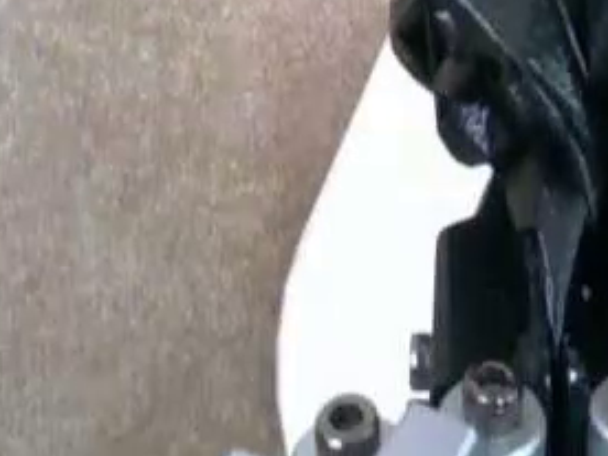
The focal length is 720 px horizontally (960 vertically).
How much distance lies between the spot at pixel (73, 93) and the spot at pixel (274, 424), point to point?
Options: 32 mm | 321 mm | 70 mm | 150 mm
150 mm
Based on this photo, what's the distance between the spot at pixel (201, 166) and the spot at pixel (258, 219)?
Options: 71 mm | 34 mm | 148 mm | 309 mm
34 mm
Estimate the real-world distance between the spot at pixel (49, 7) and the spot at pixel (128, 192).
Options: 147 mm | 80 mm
80 mm
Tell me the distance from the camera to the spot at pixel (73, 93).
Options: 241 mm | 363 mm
363 mm
